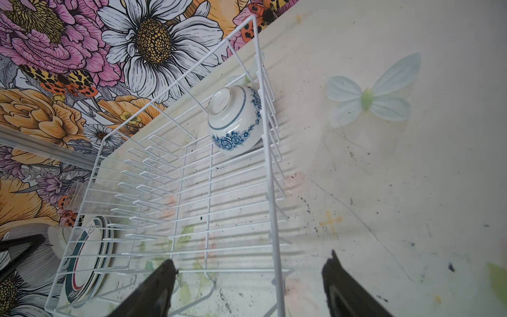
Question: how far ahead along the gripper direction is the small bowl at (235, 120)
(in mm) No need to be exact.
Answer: ~195mm.

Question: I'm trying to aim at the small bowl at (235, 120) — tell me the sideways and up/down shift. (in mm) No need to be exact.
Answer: Left by 16mm; up by 29mm.

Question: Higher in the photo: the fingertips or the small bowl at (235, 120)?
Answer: The small bowl at (235, 120).

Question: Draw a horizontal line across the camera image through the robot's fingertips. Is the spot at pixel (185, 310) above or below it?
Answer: Below.

